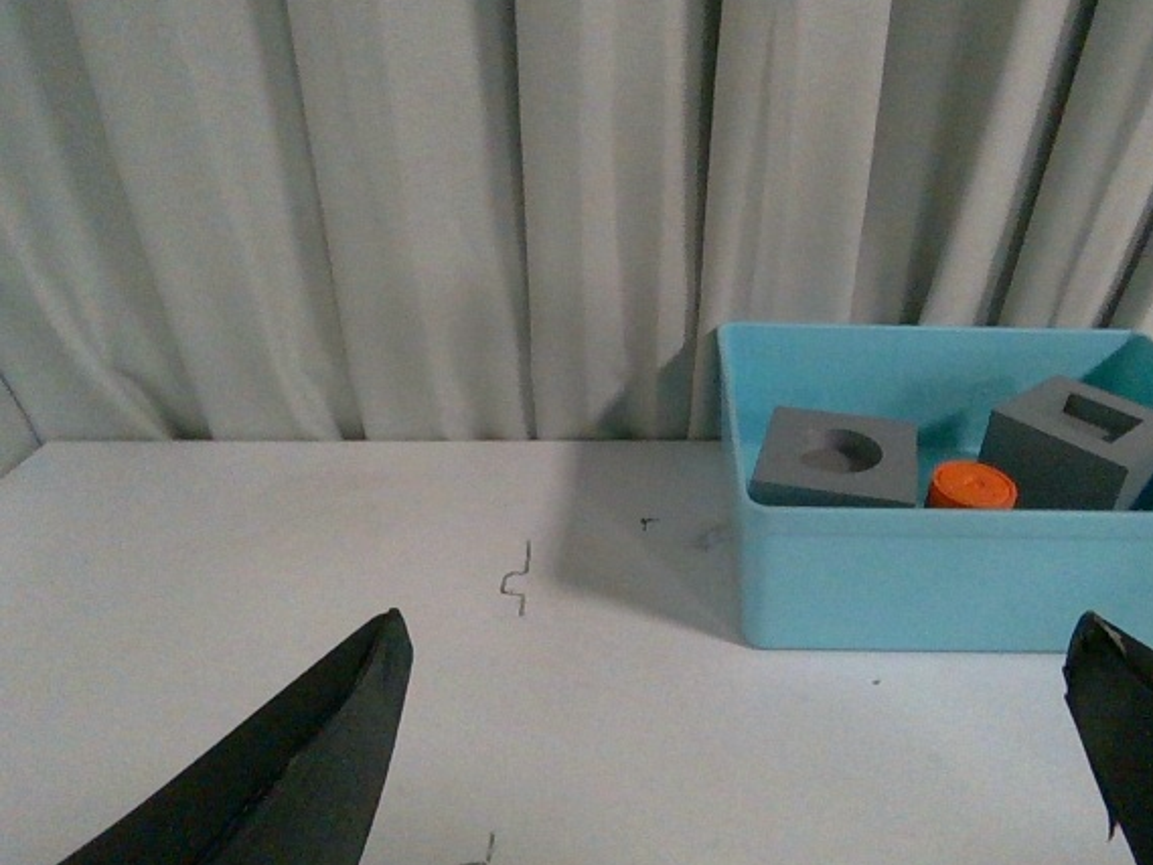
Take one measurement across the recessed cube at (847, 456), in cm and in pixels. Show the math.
True size: about 9.2 cm
Opposite edges: (758, 456), (916, 456)
Size in pixels = 916 - 758 = 158 px
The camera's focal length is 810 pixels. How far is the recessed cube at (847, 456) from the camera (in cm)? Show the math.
Depth = focal length * true size / size in pixels = 810 * 9.2 / 158 = 47.2 cm
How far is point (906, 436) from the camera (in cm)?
48.8
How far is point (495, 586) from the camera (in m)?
0.50
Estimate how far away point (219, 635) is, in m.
0.46
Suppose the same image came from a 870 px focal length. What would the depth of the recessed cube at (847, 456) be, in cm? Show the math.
Depth = focal length * true size / size in pixels = 870 * 9.2 / 158 = 50.7 cm
